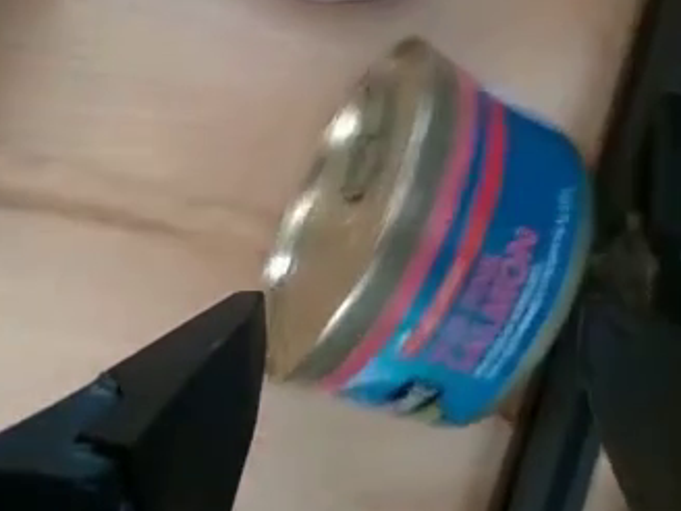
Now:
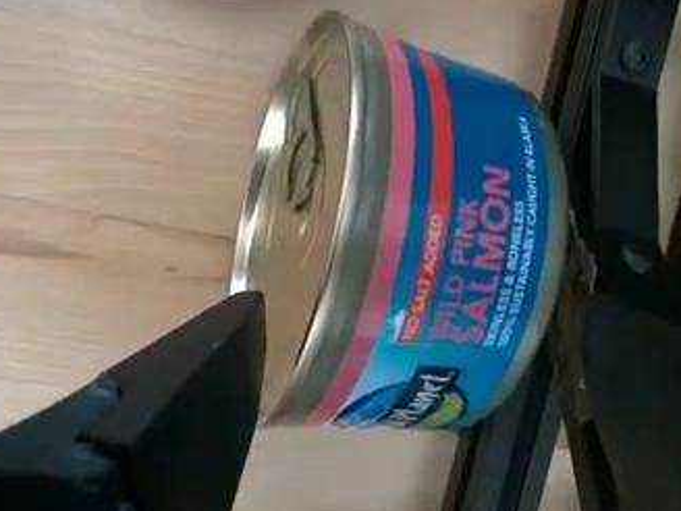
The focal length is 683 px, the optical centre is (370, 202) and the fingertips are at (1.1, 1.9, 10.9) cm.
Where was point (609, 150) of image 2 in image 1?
[671, 157]
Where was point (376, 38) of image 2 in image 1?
[452, 67]
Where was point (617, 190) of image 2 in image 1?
[678, 196]
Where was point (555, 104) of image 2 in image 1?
[622, 110]
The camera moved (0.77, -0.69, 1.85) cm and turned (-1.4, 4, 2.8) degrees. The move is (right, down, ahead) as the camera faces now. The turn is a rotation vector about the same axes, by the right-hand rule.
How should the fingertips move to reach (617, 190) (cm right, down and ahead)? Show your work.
In image 1: (678, 196)
Lens distortion: small
Corrected for the turn = (678, 196) rotated by (1.4, -4, -2.8) degrees = (621, 166)
Shift in y = 166 − 190 = -24 px
Pixels from centre = 166 − 202 = -36 px
Depth = (focal length × move down − pixels from centre × move ahead) ÷ shift = (683 × (-0.69) − (-36) × 1.85) ÷ (-24) = (-471.27 − (-66.6)) ÷ (-24) = -404.67 ÷ (-24) = 16.9 cm
Right of the camera = (x − centre x) × depth ÷ focal length = (617 − 370) × 16.9 ÷ 683 = 6.1 cm
Down from the camera = (y − centre y) × depth ÷ focal length = (190 − 202) × 16.9 ÷ 683 = -0.3 cm
From the fingertips = (right, down, depth) − fingertips = (6.1, -0.3, 16.9) − (1.1, 1.9, 10.9) = (5.0, -2.2, 6.0) cm
Would closing now pinch that exact spot? no
